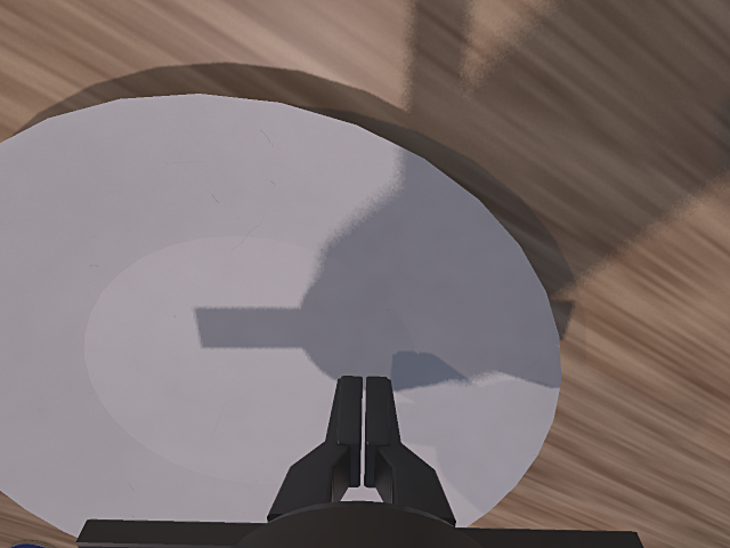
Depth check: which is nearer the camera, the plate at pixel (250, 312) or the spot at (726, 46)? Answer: spot at (726, 46)
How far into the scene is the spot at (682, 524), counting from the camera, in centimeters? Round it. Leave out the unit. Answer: 24
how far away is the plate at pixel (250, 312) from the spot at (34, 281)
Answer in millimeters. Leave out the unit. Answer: 64
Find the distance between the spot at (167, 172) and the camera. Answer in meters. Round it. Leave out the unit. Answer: 0.13
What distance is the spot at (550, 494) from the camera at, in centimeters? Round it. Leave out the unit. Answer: 22
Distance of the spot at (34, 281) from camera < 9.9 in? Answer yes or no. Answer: yes
